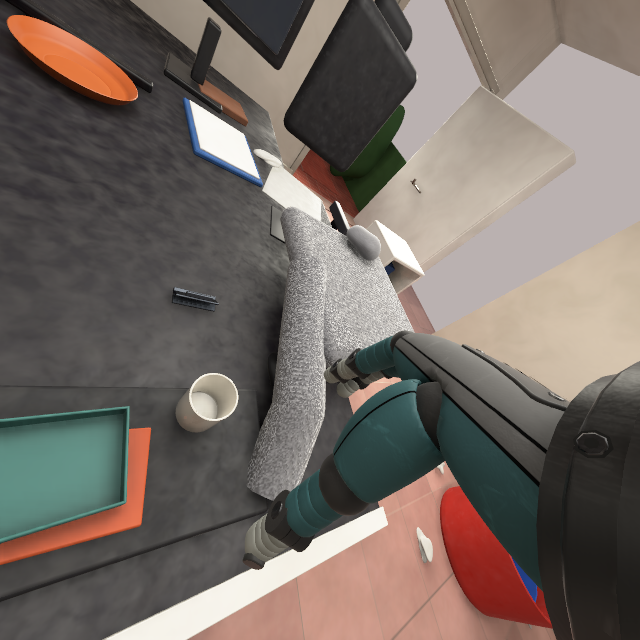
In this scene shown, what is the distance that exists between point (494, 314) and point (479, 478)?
335.2 cm

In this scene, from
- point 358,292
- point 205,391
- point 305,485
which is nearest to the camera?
point 305,485

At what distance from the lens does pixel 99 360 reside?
1.480ft

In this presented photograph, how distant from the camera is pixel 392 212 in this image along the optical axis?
376.9 cm

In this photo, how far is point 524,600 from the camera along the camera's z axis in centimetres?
147.4

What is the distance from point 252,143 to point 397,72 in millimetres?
966

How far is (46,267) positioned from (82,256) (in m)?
0.063

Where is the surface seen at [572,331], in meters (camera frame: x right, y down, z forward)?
(2.300, 0.105, 2.332)

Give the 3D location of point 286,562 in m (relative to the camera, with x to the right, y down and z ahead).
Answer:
(-0.061, 0.443, 0.468)

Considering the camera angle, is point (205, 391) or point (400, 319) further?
point (400, 319)

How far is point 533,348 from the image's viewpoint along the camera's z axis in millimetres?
2516

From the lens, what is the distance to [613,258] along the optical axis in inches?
87.62

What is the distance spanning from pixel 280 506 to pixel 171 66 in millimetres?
1766

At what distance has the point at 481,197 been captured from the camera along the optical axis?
9.366ft

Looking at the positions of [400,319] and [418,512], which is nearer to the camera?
[400,319]

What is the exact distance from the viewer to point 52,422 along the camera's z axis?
355mm

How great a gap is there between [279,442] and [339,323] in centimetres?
32.7

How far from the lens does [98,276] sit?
20.60 inches

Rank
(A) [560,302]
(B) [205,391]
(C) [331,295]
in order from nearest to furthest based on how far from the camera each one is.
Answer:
1. (B) [205,391]
2. (C) [331,295]
3. (A) [560,302]

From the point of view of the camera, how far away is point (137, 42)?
1.148 m

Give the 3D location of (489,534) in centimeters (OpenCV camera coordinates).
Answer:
(108.8, 137.7, 164.3)

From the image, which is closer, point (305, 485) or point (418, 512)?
point (305, 485)

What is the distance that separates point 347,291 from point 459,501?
2055 mm
